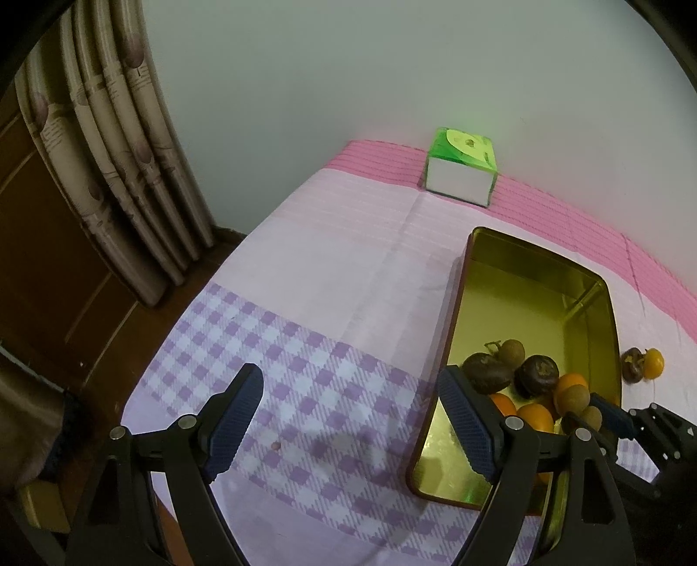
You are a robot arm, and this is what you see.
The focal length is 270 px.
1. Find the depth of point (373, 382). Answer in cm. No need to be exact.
20 centimetres
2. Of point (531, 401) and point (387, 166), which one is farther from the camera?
point (387, 166)
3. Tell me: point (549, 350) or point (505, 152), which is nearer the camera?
point (549, 350)
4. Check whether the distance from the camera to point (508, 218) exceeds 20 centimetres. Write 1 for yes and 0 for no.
1
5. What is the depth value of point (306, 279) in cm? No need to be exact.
26 centimetres
